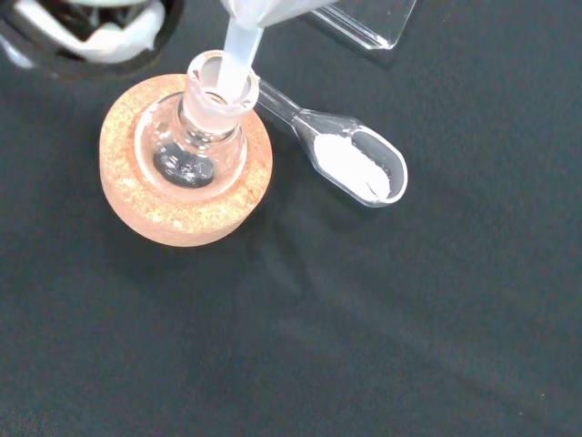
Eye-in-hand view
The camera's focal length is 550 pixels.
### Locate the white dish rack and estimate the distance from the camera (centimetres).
No white dish rack in view, so I can't say.

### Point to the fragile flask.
x=195, y=146

